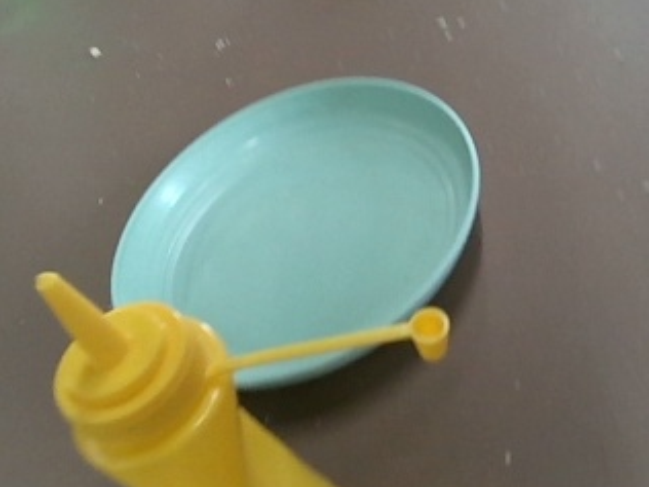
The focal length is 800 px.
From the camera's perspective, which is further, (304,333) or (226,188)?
(226,188)

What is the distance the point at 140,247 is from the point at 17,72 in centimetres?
31.8

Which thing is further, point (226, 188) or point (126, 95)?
point (126, 95)

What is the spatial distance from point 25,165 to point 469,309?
0.367 m

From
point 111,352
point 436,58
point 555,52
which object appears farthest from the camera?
point 436,58

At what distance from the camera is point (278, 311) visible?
389 millimetres

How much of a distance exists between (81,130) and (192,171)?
0.515 feet

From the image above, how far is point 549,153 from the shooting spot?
0.399 meters

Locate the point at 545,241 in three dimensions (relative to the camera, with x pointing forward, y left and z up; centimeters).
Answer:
(36.4, -10.2, 0.1)

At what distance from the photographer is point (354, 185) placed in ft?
1.402

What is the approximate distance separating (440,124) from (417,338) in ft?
0.767

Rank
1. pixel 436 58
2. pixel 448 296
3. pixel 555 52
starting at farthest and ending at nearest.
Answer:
pixel 436 58, pixel 555 52, pixel 448 296

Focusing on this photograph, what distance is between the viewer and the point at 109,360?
0.198m

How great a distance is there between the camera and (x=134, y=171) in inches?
20.66

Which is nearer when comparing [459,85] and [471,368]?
[471,368]

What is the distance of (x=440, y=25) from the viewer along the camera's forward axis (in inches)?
19.88

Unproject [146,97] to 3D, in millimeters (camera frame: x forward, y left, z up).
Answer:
(578, 125, 102)

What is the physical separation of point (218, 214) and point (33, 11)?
408 millimetres

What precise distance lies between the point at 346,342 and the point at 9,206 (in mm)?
420

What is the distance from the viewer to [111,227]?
19.54 inches

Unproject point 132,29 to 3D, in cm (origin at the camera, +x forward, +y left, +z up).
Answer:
(65.4, 15.2, 16.8)

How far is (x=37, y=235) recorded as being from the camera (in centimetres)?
52.0

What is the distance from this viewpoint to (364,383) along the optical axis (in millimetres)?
350
